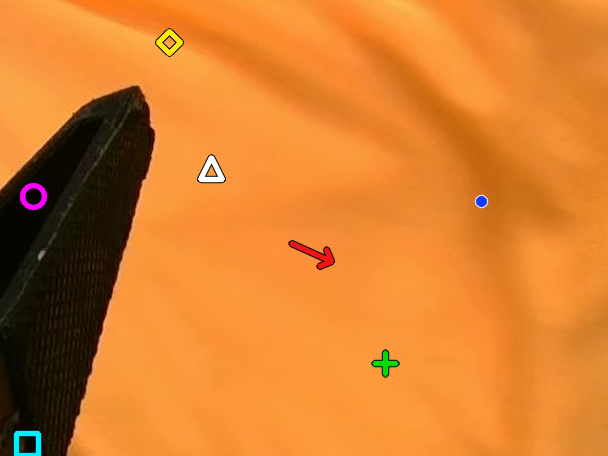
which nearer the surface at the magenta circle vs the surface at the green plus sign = The surface at the magenta circle.
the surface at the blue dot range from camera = 148 mm.
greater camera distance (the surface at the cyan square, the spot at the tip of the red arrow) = The spot at the tip of the red arrow.
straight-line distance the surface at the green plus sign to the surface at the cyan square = 88 mm.
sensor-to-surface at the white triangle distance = 161 mm.
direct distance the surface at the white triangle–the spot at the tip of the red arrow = 31 mm.
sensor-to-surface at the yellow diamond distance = 171 mm.
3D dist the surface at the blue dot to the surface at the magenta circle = 83 mm.
